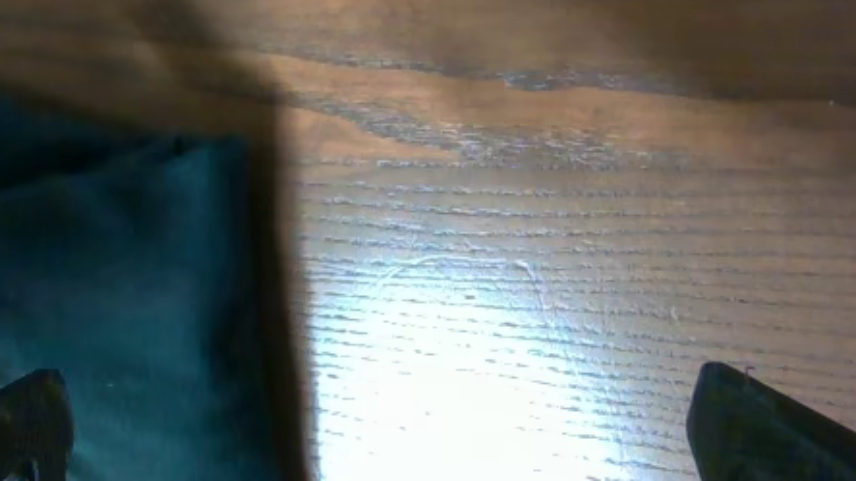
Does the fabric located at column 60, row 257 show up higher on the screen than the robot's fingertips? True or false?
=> True.
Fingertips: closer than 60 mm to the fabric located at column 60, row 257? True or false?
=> False.
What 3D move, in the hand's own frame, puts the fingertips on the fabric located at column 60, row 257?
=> 97 mm left, 28 mm down, 93 mm forward.
